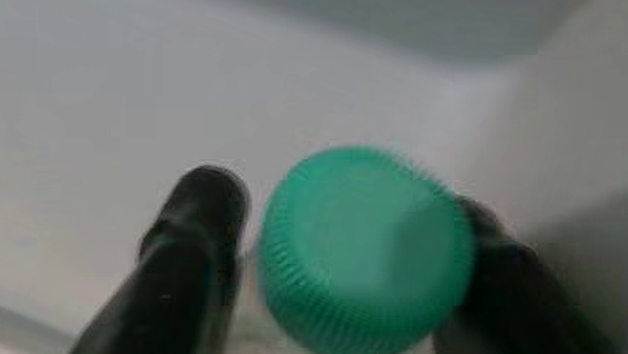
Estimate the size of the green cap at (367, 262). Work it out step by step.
Actual span ≈ 3.1 cm
Edge pixels: (274, 192), (442, 318)
Span in pixels = √((442 − 274)² + (318 − 192)²) = 210 px
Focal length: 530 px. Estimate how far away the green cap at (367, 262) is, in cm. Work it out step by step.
Distance from the camera = focal length × actual span ÷ span in pixels = 530 × 3.1 ÷ 210 = 7.8 cm
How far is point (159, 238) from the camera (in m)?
0.079
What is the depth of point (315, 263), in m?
0.075
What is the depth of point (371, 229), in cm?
7.6
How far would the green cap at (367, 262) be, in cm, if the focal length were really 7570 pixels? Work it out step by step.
Distance from the camera = focal length × actual span ÷ span in pixels = 7570 × 3.1 ÷ 210 = 111.7 cm
